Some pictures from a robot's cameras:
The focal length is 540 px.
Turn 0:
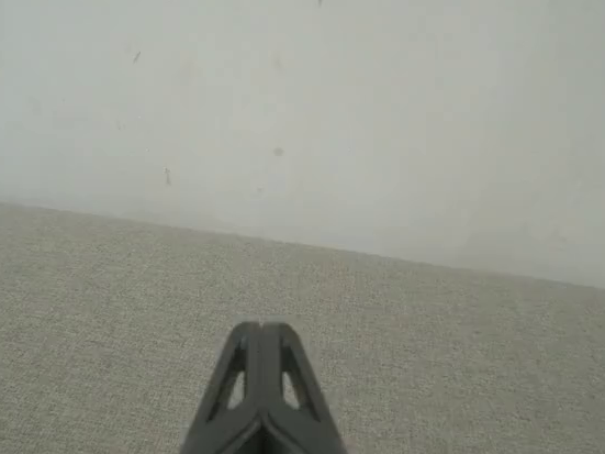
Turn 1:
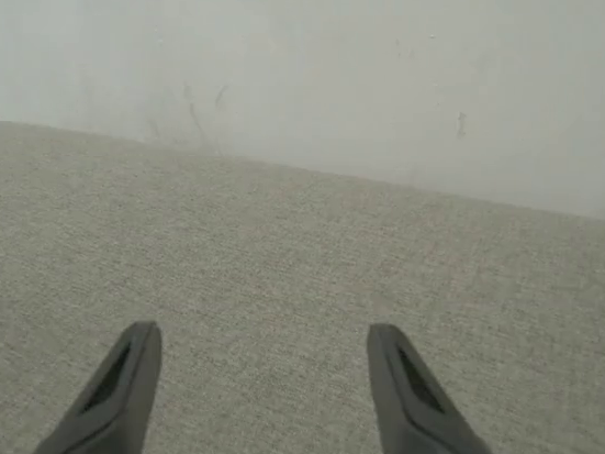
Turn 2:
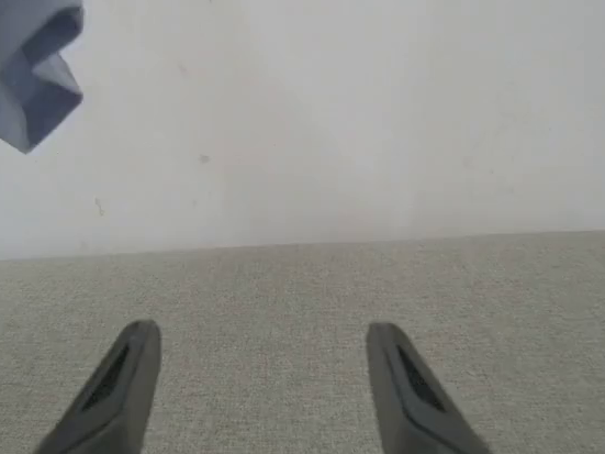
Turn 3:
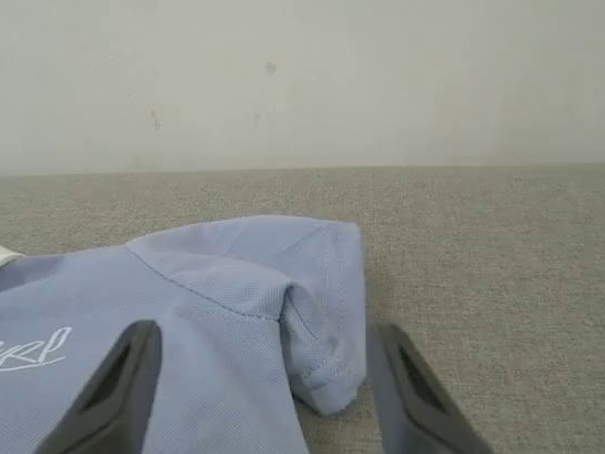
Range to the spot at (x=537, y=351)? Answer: It's roughly 25.1 centimetres from the lens.
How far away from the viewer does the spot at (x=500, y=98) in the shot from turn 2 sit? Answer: Maybe 53.7 centimetres.
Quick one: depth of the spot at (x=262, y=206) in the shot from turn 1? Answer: Depth: 30.2 centimetres.
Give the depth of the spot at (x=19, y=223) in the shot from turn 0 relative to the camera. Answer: Its depth is about 46.0 centimetres.
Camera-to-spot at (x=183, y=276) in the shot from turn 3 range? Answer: Close to 23.4 centimetres.
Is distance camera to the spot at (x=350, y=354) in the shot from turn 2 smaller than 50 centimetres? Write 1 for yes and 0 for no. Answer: 1
